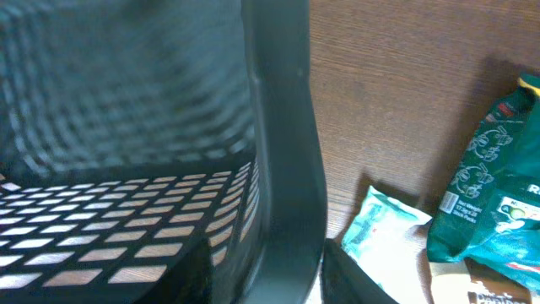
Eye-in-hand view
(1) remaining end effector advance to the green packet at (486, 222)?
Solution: Close to 15.4 centimeters.
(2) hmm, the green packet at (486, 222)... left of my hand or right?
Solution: It's right for the green packet at (486, 222).
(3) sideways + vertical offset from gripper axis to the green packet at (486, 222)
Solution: The gripper should go 22.5 centimeters right and 11.2 centimeters down.
